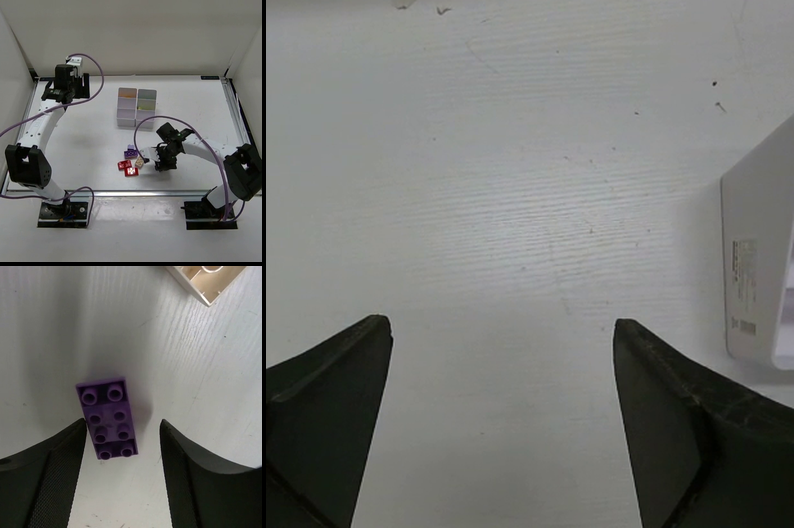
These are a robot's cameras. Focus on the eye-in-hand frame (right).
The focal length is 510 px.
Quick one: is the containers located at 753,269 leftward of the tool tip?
no
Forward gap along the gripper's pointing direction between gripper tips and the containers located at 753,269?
approx. 13 centimetres
